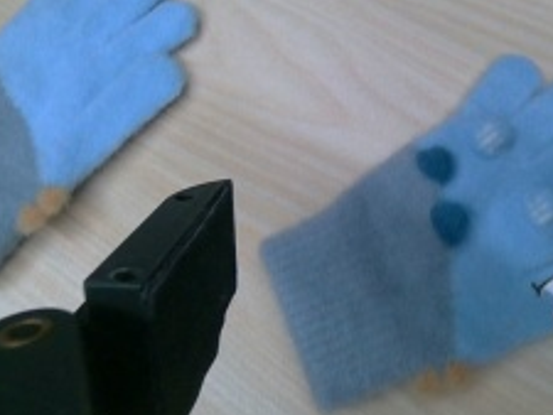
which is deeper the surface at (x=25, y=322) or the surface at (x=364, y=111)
the surface at (x=364, y=111)
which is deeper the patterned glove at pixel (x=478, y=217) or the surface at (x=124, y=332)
the patterned glove at pixel (x=478, y=217)
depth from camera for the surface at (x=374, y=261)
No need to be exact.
162 millimetres
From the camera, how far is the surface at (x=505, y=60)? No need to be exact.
178 millimetres
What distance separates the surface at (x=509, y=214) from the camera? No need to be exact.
157 millimetres
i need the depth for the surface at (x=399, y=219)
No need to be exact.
163 millimetres
